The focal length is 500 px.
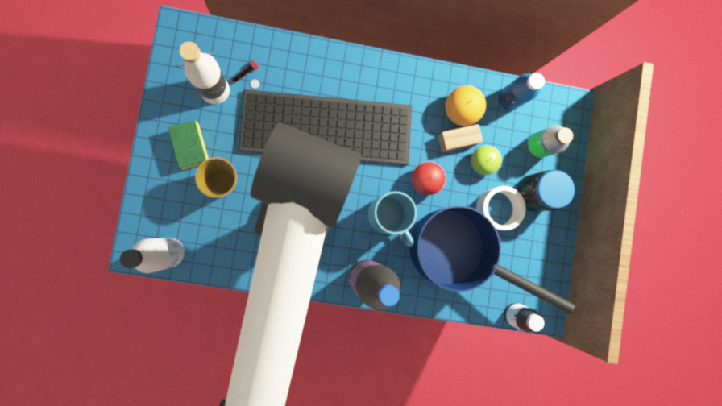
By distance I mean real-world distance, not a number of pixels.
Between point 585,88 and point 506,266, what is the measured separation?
4.080ft

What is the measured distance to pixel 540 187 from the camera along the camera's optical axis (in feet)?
3.302

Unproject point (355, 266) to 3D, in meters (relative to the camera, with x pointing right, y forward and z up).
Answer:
(-0.011, 1.024, -0.129)

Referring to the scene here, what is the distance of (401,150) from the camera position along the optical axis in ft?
3.512

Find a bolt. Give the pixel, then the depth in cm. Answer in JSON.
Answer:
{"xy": [246, 72], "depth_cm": 104.8}

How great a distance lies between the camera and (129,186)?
40.24 inches

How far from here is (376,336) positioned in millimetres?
1871

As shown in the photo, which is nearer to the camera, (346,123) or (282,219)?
(282,219)

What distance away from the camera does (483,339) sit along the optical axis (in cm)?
191.4

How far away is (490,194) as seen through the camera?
41.49 inches

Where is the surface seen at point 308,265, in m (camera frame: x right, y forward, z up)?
(-0.068, 0.641, -0.080)

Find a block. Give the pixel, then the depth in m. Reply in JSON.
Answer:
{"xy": [460, 138], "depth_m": 1.064}

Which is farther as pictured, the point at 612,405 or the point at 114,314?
the point at 612,405

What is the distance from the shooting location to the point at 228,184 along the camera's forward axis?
3.412 feet

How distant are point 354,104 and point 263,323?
1.868 feet

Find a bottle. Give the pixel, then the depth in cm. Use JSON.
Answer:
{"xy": [153, 254], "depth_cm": 85.7}

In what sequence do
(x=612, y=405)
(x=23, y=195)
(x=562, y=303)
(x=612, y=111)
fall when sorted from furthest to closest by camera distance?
(x=612, y=405), (x=23, y=195), (x=612, y=111), (x=562, y=303)

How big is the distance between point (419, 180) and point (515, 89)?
0.271m

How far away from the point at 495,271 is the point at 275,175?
571 mm

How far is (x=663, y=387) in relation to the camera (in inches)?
78.02
